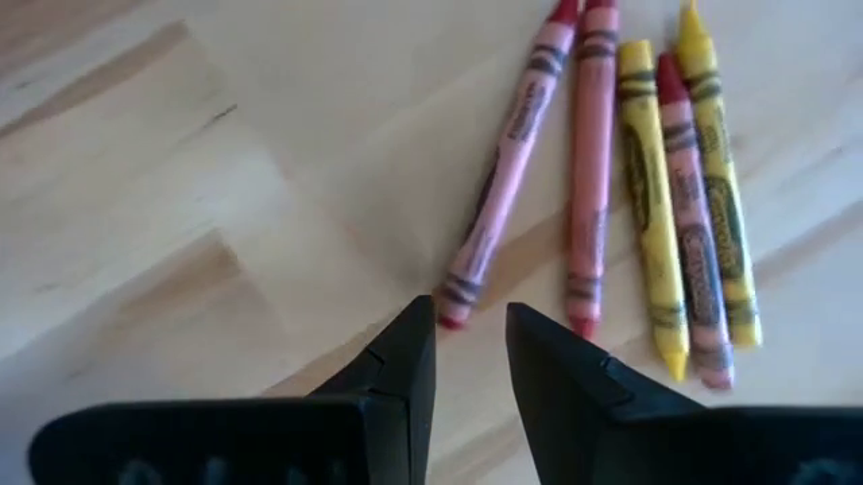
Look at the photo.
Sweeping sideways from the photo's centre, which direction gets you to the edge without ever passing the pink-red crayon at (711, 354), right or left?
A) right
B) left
B
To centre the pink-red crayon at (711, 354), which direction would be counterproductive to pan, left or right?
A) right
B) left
B
